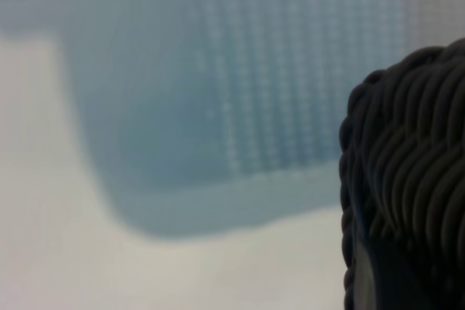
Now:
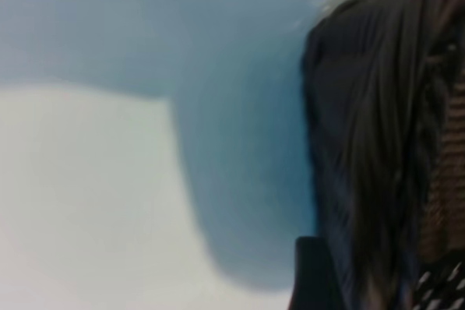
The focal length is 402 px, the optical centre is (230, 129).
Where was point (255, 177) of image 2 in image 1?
[275, 175]
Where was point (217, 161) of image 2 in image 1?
[251, 157]
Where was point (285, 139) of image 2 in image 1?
[299, 149]
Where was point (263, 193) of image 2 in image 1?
[278, 189]
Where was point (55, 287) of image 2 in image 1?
[120, 239]
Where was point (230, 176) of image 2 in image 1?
[258, 170]
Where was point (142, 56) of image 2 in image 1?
[218, 71]
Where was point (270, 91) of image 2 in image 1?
[293, 111]
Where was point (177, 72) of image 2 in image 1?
[237, 86]
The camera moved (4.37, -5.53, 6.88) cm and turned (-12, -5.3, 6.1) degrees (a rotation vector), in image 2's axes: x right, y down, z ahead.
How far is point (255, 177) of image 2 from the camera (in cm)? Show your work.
Same point in image 1: (275, 175)
Lens distortion: small
Without the rotation = (275, 175) rotated by (12, 5.3, -6.1) degrees = (313, 84)
Shift in y = 84 − 177 = -93 px
Pixels from centre = 84 − 129 = -45 px
Depth = (focal length × move down − pixels from centre × move ahead) / shift = (402 × (-5.53) − (-45) × 6.88) / (-93) = (-2223.06 − (-309.6)) / (-93) = -1913.46 / (-93) = 20.6 cm
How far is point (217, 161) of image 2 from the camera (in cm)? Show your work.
Same point in image 1: (251, 157)
Lens distortion: small
Without the rotation = (251, 157) rotated by (12, 5.3, -6.1) degrees = (287, 68)
Shift in y = 68 − 161 = -93 px
Pixels from centre = 68 − 129 = -61 px
Depth = (focal length × move down − pixels from centre × move ahead) / shift = (402 × (-5.53) − (-61) × 6.88) / (-93) = (-2223.06 − (-419.68)) / (-93) = -1803.38 / (-93) = 19.4 cm
